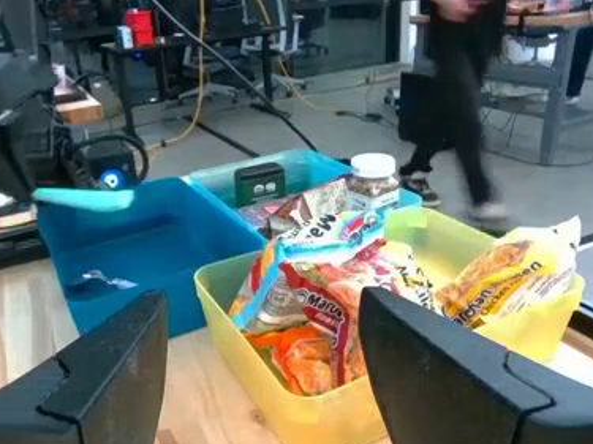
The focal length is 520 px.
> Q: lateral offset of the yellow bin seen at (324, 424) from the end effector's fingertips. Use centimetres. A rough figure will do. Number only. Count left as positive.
-5
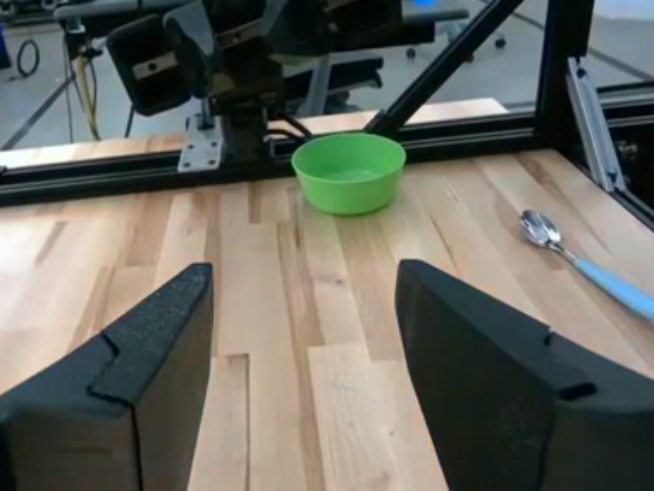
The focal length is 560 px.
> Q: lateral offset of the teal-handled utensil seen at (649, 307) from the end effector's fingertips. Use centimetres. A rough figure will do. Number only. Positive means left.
-27
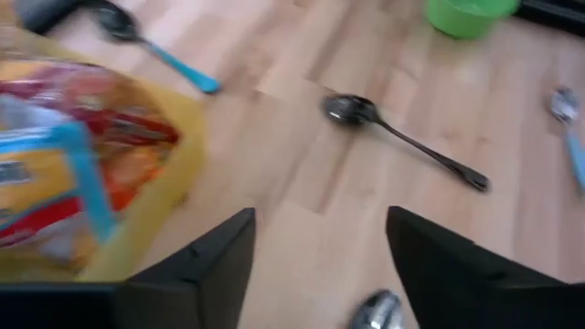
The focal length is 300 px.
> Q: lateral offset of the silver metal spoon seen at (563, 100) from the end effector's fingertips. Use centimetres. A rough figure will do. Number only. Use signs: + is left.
-33
